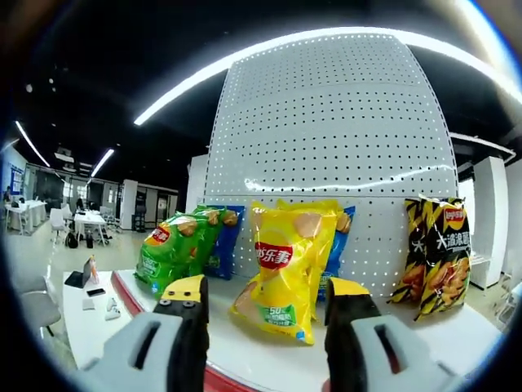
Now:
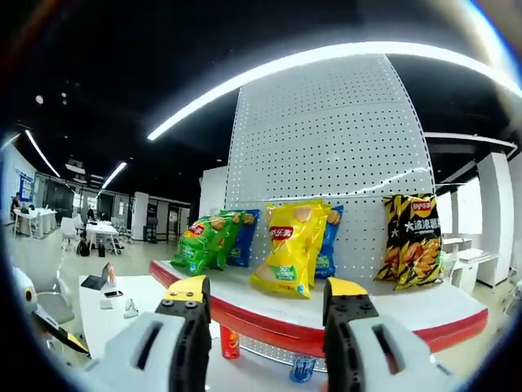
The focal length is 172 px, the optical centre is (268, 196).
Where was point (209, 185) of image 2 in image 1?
[197, 173]
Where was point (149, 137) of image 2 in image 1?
[136, 122]
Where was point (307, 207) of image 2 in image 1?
[314, 212]
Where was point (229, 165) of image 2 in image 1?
[211, 150]
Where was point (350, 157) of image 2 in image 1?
[363, 144]
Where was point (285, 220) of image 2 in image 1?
[279, 233]
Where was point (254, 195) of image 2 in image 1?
[238, 187]
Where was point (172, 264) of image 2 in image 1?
[136, 276]
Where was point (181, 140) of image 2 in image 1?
[169, 124]
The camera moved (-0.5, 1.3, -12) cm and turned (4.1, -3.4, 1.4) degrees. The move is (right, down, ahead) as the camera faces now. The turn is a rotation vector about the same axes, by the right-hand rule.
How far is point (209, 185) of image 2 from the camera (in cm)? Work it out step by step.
Match in image 1: (197, 173)
Lens distortion: too large to triangulate
Estimated depth ≈ 341.4 cm
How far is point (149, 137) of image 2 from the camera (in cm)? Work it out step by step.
Match in image 1: (136, 122)
Lens distortion: too large to triangulate
Estimated depth ≈ 206.4 cm
